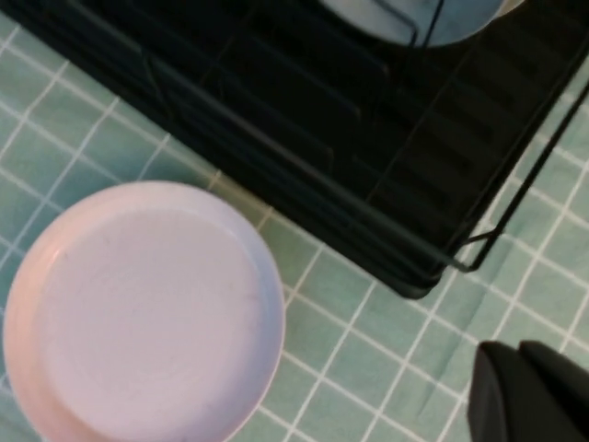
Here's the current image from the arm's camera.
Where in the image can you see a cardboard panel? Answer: Not in view
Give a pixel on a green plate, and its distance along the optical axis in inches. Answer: Can't see any green plate
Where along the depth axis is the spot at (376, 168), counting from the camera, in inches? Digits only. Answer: 17
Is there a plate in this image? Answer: Yes
